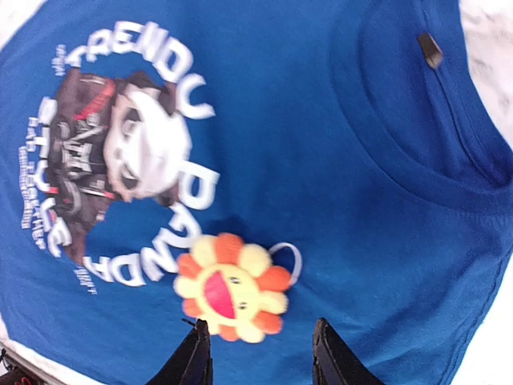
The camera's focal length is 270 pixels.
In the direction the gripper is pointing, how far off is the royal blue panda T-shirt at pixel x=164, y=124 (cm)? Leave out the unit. 10.9
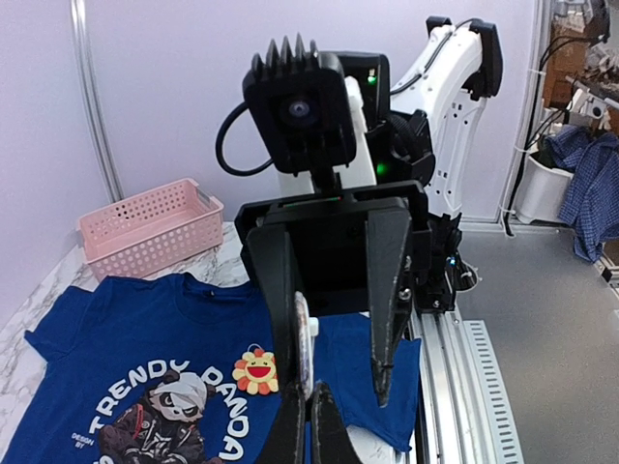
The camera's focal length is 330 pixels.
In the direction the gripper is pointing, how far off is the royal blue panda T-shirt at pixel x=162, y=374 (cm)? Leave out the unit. 21.2
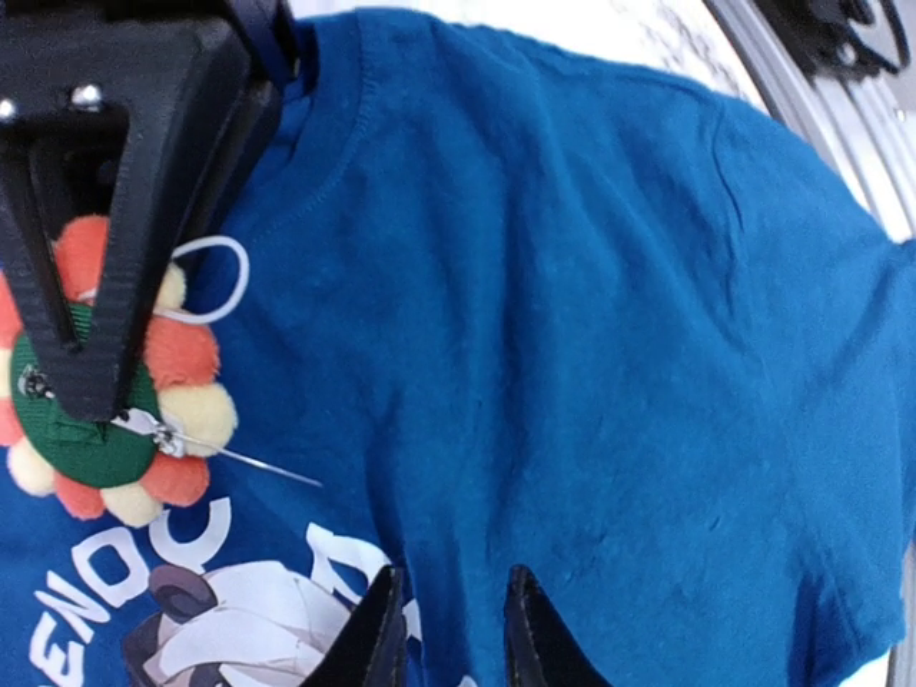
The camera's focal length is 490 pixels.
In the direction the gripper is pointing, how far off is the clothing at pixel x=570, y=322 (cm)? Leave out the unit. 5.8
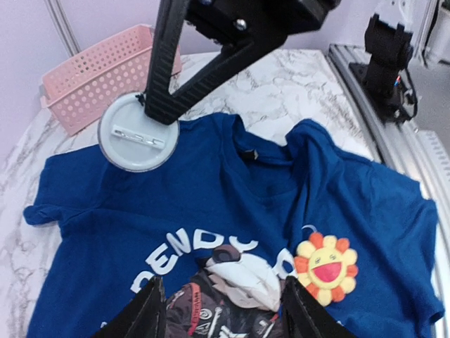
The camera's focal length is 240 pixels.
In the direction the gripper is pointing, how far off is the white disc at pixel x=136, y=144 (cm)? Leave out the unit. 5.0
